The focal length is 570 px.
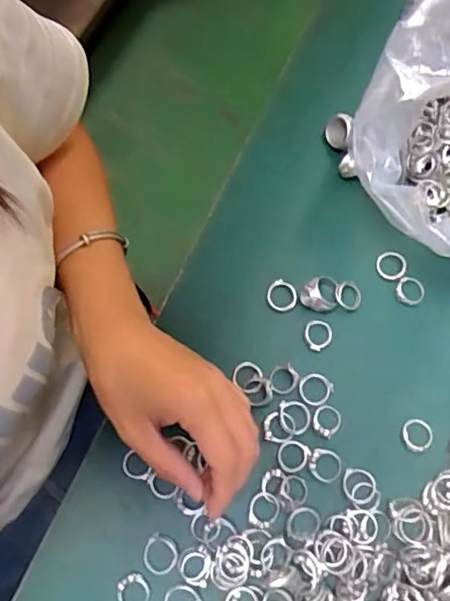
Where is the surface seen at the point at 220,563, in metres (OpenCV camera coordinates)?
(-0.003, 0.169, 0.380)

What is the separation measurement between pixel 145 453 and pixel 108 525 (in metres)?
0.096

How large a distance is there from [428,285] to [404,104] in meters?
0.155

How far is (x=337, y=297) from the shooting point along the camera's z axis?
1.389ft

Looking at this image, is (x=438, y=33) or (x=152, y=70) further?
(x=152, y=70)

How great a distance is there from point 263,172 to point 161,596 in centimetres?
31.3

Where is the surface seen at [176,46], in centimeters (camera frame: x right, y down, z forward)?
(-11.5, -60.0, 131.1)

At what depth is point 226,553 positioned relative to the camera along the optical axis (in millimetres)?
379

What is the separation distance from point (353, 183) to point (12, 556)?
417 millimetres

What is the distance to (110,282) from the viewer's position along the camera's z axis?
370 millimetres

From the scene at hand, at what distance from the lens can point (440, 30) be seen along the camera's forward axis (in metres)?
0.327

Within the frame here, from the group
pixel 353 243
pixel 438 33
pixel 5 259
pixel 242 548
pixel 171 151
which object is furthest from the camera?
pixel 171 151

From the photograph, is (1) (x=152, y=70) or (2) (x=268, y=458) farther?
(1) (x=152, y=70)

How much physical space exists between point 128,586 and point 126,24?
127.4 cm

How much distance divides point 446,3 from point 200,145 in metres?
0.974

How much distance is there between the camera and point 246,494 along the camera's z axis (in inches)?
15.50

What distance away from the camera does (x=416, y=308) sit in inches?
16.81

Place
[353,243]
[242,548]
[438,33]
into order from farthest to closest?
[353,243]
[242,548]
[438,33]

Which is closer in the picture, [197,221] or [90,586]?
[90,586]

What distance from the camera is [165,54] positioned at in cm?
131.3

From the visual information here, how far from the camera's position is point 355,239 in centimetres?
44.1

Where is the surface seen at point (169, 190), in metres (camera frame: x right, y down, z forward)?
(-0.127, -0.253, 1.294)

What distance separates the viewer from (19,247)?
0.288m
